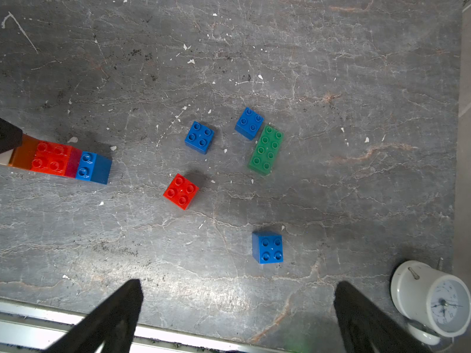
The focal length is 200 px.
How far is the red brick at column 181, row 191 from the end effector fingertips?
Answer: about 0.171 m
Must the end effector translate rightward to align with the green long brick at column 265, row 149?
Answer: yes
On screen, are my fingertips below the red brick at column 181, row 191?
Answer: yes
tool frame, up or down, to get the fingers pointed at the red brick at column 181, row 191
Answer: down
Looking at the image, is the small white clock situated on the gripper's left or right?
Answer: right
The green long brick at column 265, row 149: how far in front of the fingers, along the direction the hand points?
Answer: about 0.213 m
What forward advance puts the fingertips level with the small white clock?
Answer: about 0.109 m
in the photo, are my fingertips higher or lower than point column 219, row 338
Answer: higher
